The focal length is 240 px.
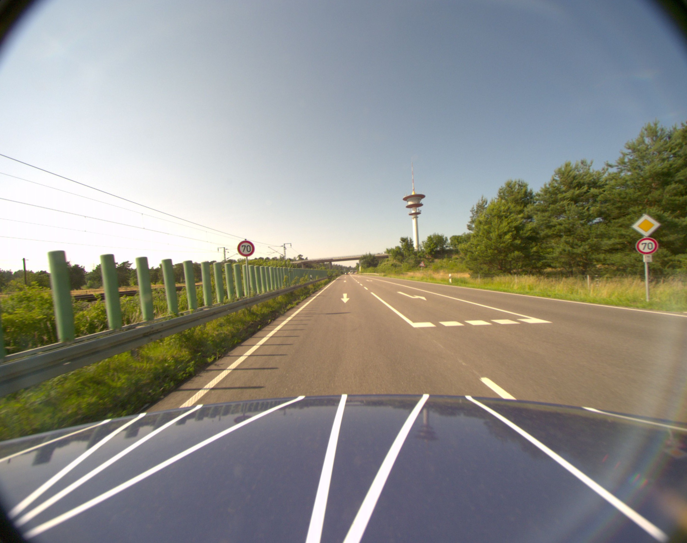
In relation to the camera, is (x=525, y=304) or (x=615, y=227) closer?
(x=525, y=304)

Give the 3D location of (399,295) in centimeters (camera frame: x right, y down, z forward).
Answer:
(349, 138, 1544)

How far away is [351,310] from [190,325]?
612 cm

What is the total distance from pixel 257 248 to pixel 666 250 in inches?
1112

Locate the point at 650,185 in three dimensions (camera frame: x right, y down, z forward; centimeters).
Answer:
(2228, -645, 1757)

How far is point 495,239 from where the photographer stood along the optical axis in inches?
899

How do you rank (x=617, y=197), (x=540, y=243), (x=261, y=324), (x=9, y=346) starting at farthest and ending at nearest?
(x=540, y=243) > (x=617, y=197) > (x=261, y=324) > (x=9, y=346)

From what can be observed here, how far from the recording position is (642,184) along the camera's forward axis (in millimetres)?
17773

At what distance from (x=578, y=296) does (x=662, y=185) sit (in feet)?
46.4

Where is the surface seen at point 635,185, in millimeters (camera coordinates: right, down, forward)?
(21456, -6502, 17817)

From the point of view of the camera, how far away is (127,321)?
6.73 m

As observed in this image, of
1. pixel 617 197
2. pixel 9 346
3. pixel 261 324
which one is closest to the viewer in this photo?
pixel 9 346

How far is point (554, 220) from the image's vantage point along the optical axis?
71.6 ft

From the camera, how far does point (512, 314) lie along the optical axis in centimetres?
855

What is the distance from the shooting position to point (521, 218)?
28501mm

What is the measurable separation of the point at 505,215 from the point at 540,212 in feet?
9.63

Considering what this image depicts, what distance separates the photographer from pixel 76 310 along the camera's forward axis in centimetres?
609

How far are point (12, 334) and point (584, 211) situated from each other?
34.1 meters

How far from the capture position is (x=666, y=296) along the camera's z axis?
9.21 m

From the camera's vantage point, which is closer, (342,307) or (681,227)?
(342,307)

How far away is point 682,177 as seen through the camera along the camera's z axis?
16093mm

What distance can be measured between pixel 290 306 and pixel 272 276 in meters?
2.20

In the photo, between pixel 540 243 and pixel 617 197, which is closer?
pixel 617 197
